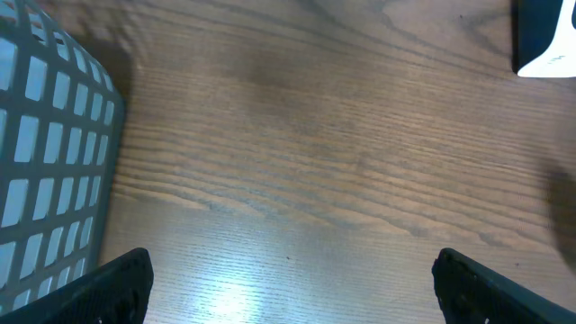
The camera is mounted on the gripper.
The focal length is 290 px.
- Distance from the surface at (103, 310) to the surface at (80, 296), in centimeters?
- 1.1 centimeters
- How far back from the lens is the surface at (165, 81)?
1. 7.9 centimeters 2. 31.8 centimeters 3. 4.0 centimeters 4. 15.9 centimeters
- 2.
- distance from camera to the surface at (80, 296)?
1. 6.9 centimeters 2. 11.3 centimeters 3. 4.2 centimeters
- 1.
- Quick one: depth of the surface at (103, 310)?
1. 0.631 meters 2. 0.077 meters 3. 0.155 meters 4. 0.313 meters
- 2.
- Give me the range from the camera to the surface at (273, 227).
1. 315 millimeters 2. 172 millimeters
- 1.
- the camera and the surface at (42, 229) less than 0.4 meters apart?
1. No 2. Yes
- 2.
